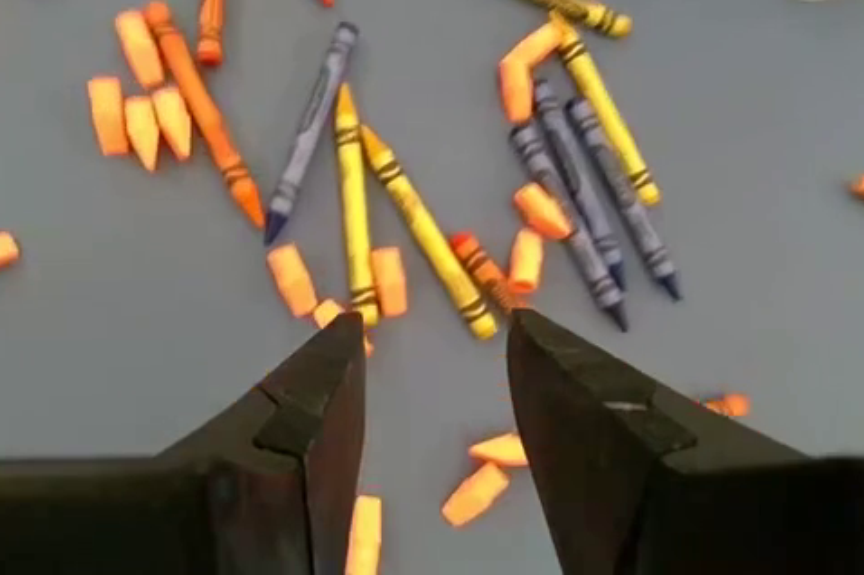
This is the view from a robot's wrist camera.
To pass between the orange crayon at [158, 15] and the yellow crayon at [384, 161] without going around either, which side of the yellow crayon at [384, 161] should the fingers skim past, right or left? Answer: Left
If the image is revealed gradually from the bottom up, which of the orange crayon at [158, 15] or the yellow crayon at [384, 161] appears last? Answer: The orange crayon
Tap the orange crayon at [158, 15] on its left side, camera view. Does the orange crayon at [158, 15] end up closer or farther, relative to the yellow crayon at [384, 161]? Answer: Closer
